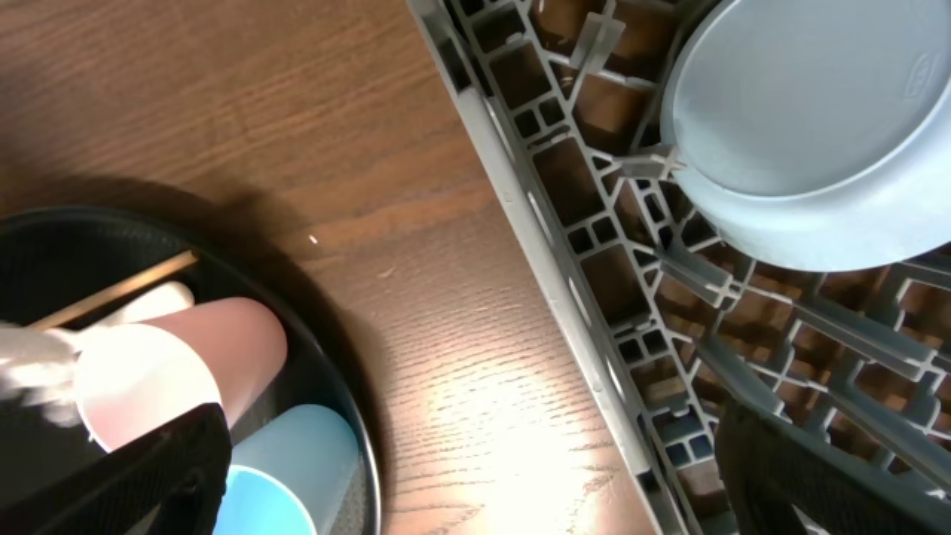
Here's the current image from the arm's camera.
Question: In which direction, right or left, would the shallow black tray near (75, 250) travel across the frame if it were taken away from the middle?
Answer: left

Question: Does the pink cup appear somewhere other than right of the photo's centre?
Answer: yes

